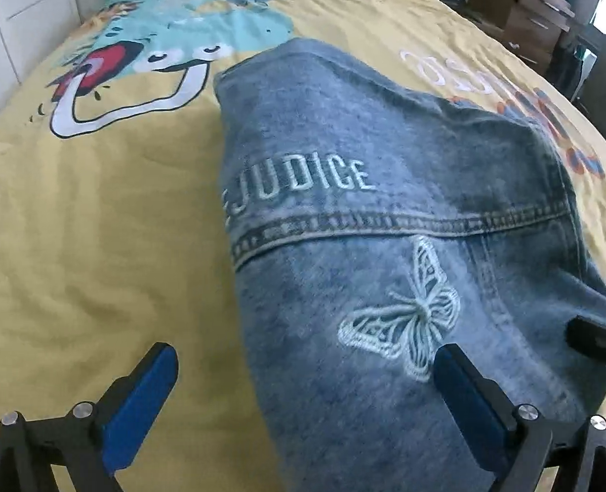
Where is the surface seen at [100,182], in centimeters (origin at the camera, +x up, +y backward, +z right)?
(6.1, -23.3, -19.0)

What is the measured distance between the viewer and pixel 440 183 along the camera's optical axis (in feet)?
0.584

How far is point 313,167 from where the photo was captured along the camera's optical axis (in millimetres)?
144

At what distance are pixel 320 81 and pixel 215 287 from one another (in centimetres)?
14.9

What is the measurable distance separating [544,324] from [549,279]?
4.0 cm

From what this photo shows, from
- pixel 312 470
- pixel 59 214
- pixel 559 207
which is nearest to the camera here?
pixel 312 470

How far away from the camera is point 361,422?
0.096m

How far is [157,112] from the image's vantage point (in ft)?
0.935

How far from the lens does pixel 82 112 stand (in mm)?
302

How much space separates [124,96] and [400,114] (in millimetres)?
340

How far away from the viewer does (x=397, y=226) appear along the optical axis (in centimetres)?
14.5

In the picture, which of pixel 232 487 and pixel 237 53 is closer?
pixel 232 487

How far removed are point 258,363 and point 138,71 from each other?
1.469 ft

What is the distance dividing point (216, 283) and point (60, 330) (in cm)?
13.2

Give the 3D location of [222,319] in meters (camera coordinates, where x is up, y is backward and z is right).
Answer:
(-0.045, -0.179, -0.050)

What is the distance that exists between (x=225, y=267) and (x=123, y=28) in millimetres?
734

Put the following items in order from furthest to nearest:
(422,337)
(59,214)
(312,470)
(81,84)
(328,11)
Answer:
1. (328,11)
2. (81,84)
3. (59,214)
4. (422,337)
5. (312,470)

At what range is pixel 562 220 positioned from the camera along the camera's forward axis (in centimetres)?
15.2

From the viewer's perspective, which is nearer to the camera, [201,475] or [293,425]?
[293,425]

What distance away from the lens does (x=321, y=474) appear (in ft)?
0.295

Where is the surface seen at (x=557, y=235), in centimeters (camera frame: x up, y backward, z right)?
(0.9, -15.3, 17.4)

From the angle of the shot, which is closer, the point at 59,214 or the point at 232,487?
the point at 232,487

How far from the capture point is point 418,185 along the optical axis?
6.70 inches
